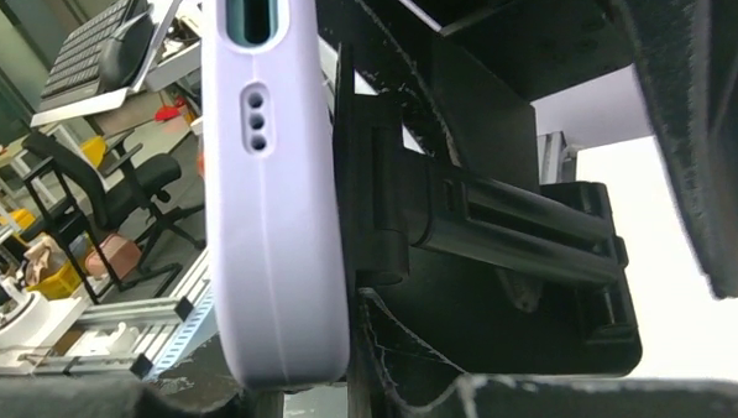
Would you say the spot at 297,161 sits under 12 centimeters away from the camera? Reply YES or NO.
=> YES
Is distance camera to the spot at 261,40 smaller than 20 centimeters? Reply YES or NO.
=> YES
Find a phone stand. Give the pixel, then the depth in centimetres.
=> 493,234, 14.5 centimeters
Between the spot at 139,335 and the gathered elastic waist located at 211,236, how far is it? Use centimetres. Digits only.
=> Not found
